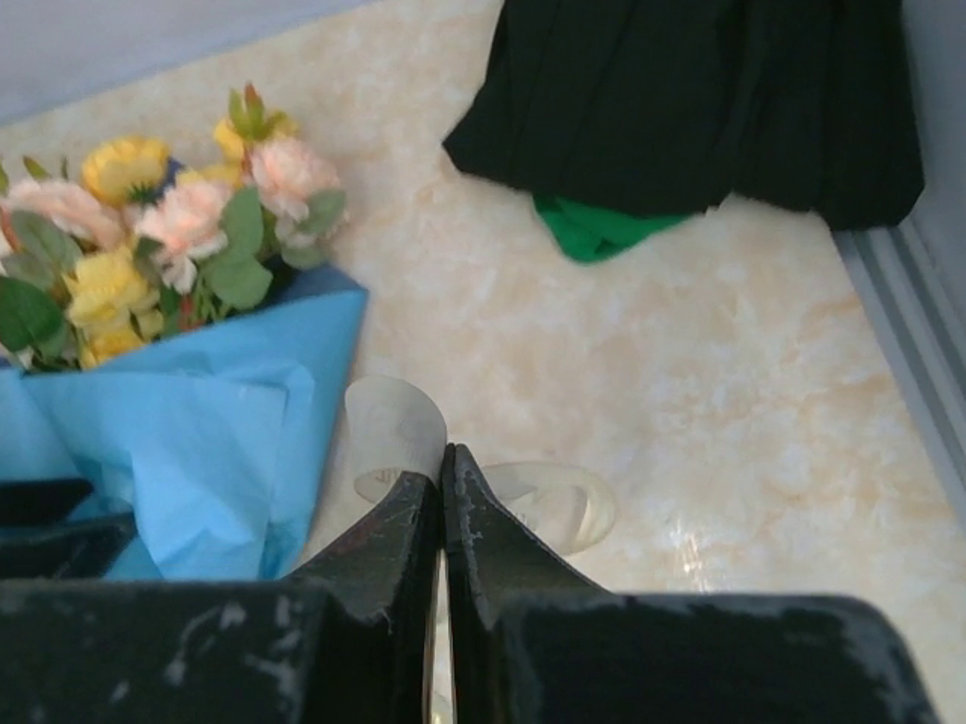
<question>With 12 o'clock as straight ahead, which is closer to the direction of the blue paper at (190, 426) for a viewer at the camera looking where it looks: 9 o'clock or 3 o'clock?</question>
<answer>9 o'clock</answer>
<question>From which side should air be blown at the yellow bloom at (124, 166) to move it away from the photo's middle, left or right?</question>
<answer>right</answer>
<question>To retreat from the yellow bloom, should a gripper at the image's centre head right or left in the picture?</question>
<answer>right</answer>
